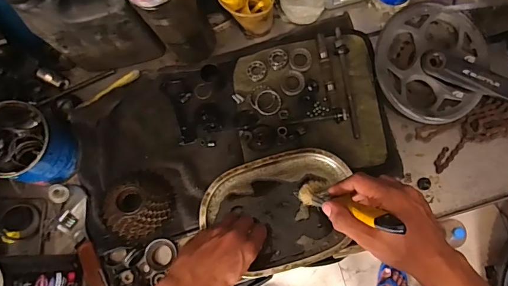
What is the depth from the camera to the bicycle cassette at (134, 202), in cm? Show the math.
Edges: (102, 207), (174, 207)
True size parallel to the image plane ≈ 10.2 cm
Size in the image = 174 - 102 = 72 px
Focal length ≈ 400 px
Distance = focal length * true size / size in the image = 400 * 10.2 / 72 = 56.7 cm
